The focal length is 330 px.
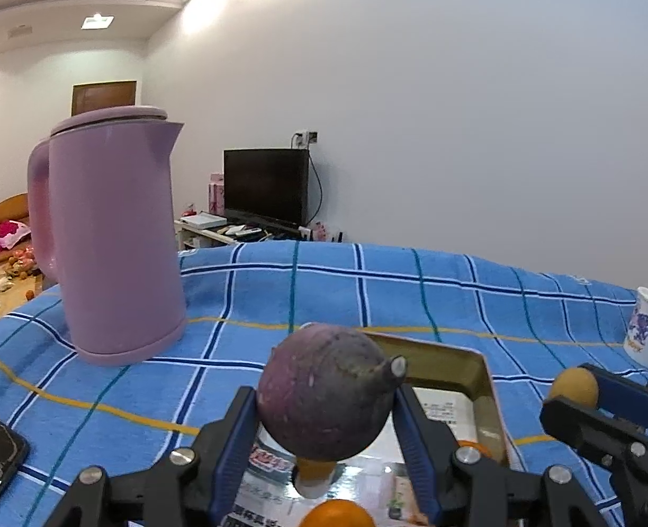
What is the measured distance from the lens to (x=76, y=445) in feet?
0.490

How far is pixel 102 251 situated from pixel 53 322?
0.143 meters

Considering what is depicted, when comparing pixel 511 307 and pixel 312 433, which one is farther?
pixel 511 307

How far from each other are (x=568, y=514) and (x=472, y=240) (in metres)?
1.449

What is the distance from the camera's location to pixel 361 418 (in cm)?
9.1

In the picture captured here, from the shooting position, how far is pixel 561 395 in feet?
0.321

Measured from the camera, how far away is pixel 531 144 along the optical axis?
1.085 m

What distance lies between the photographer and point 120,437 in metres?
0.167

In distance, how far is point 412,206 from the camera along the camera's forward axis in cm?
150.2

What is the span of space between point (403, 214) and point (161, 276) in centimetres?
140.1

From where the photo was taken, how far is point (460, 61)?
1.183m

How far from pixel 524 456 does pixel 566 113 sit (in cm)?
138.2

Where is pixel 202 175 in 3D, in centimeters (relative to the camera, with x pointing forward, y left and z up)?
(261.7, 104.5, 78.8)

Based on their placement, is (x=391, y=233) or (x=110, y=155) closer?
(x=110, y=155)

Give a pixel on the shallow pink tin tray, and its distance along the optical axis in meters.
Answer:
(483, 375), 0.212 meters

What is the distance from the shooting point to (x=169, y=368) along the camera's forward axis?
0.825ft

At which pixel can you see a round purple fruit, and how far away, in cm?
[329, 391], 9.1 cm

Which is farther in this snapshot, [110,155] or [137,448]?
[110,155]

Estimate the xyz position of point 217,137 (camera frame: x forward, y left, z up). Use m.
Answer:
(2.376, 0.841, 1.039)
